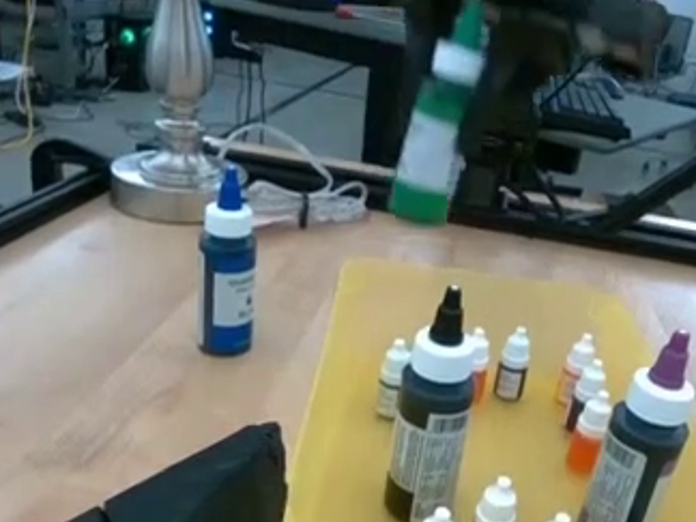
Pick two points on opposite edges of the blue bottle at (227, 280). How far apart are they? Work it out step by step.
Physical size ~ 11.9 cm
Opposite edges: (227, 164), (227, 355)
Size in the image = 355 - 164 = 191 px
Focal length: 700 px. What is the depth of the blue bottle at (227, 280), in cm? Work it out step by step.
Depth = focal length * physical size / size in the image = 700 * 11.9 / 191 = 43.6 cm
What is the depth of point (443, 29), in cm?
36.3
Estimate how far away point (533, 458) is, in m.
0.404
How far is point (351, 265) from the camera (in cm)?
44.9
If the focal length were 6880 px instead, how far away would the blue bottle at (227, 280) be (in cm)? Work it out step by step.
Depth = focal length * physical size / size in the image = 6880 * 11.9 / 191 = 428.6 cm
